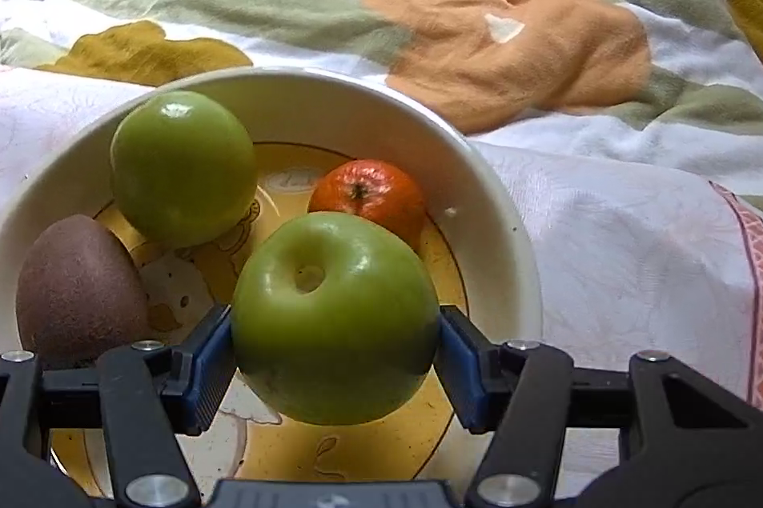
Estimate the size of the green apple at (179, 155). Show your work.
Physical size: about 5.6 cm
Opposite edges: (167, 92), (198, 246)
Size in pixels = sqrt((198 - 167)^2 + (246 - 92)^2) = 157 px
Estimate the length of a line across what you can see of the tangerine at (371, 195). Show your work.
Physical size: about 3.9 cm
Opposite edges: (321, 177), (427, 216)
Size in pixels = sqrt((427 - 321)^2 + (216 - 177)^2) = 113 px
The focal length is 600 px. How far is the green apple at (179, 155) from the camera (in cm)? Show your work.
Depth = focal length * physical size / size in pixels = 600 * 5.6 / 157 = 21.4 cm
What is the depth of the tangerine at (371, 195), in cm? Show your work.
Depth = focal length * physical size / size in pixels = 600 * 3.9 / 113 = 20.7 cm
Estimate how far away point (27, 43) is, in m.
0.666
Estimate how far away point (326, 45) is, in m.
0.550
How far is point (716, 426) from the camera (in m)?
0.069
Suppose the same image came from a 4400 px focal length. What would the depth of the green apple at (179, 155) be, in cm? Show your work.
Depth = focal length * physical size / size in pixels = 4400 * 5.6 / 157 = 156.9 cm
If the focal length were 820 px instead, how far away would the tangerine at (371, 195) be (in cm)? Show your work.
Depth = focal length * physical size / size in pixels = 820 * 3.9 / 113 = 28.3 cm
